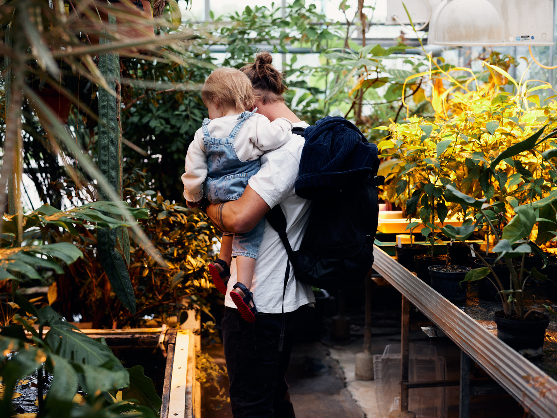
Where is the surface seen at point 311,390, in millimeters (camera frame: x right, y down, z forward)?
(189, 1023, 2516)

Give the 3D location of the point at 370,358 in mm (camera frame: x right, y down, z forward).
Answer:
(539, 874, 2605)

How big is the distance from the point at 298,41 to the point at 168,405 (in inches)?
118

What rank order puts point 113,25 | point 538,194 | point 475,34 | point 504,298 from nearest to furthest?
point 113,25 < point 504,298 < point 538,194 < point 475,34

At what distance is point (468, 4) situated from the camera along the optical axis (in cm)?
184

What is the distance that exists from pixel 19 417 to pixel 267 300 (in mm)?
651

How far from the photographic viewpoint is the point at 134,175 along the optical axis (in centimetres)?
231

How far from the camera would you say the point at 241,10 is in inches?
149

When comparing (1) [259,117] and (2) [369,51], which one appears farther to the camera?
(2) [369,51]

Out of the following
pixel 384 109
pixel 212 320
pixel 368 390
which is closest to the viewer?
pixel 368 390

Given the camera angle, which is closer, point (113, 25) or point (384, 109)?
point (113, 25)

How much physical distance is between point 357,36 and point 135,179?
118 inches

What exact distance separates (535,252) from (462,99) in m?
0.99

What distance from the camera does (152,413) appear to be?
0.74m

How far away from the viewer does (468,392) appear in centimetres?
129

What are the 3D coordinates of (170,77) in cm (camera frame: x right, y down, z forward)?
(-51, -63, 213)

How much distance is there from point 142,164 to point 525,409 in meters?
2.65

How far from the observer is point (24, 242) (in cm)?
233

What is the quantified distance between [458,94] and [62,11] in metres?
1.76

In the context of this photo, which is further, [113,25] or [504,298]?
[504,298]

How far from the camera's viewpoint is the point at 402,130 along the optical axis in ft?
5.42

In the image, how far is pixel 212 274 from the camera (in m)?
1.45

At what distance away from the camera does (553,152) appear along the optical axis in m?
1.01
